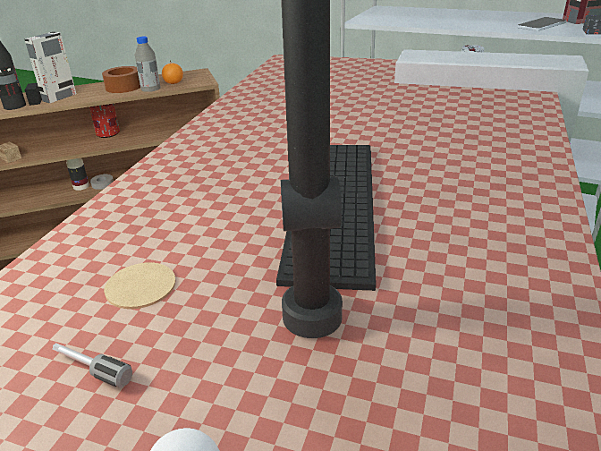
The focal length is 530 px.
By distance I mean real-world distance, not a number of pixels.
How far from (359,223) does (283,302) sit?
22.5 cm

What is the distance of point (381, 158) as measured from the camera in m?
1.030

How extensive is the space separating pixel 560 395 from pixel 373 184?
0.478 m

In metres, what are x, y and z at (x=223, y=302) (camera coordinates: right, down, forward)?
(-0.100, 0.100, 0.685)

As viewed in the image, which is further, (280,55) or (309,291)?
(280,55)

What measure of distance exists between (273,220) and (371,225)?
6.21 inches

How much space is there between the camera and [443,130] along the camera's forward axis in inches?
44.78

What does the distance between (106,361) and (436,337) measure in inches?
14.69

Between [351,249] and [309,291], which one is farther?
[351,249]

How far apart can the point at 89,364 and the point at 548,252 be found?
617 millimetres

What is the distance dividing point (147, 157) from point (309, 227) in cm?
62.1

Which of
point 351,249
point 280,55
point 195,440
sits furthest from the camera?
point 280,55

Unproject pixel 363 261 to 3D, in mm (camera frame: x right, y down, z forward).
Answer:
(85, 49, 724)

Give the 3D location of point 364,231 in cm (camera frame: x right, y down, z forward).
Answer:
(9.4, 0.9, 78.7)

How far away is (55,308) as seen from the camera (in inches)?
26.85

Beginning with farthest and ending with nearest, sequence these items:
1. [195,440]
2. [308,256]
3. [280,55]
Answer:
[280,55], [308,256], [195,440]

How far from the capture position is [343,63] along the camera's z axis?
158.7 cm

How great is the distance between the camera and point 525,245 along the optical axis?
776 mm

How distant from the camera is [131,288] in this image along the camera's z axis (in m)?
0.707

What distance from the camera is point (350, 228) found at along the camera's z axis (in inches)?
31.30

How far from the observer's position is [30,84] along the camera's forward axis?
1.482 metres

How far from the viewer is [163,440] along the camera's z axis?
1.452ft
